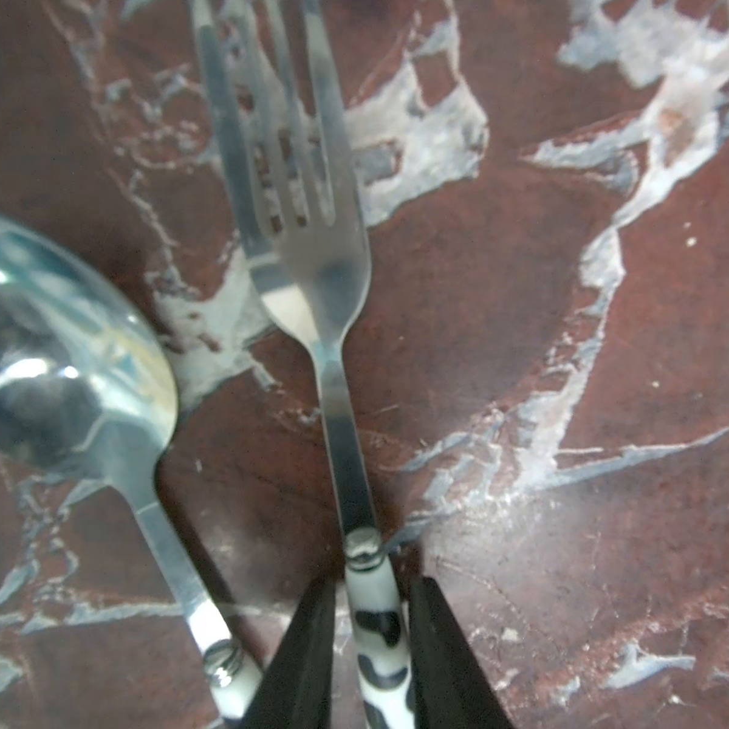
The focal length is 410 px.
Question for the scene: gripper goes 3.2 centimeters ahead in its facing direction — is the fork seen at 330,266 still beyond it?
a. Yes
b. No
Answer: b
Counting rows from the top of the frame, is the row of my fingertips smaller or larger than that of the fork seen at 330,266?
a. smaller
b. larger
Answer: b
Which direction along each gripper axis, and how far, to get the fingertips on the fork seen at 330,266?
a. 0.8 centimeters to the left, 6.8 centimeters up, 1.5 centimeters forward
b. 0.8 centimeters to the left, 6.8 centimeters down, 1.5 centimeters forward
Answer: a
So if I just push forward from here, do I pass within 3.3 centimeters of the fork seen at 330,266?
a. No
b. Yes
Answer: a
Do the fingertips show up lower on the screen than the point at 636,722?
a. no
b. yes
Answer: a
